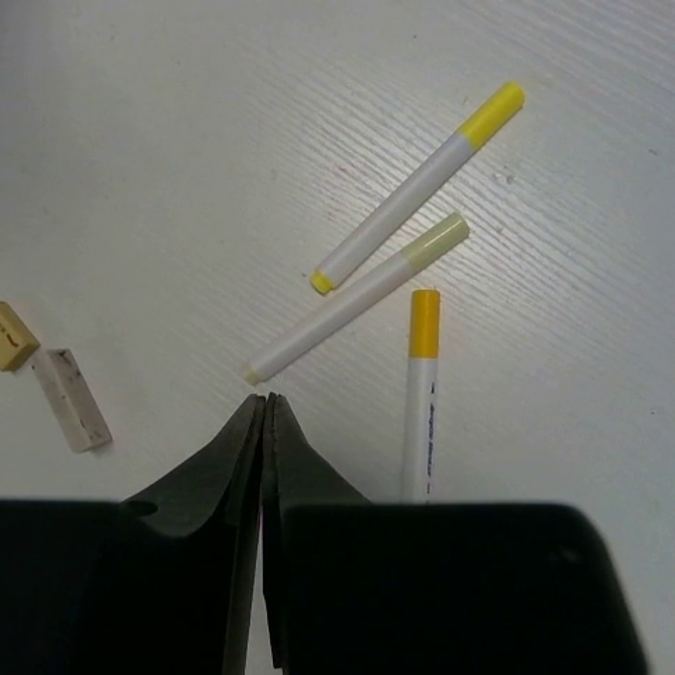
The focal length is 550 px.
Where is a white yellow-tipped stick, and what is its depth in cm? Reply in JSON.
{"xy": [506, 101], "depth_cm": 23.6}
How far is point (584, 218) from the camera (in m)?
0.236
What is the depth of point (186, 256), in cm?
27.7
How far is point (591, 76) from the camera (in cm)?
23.5
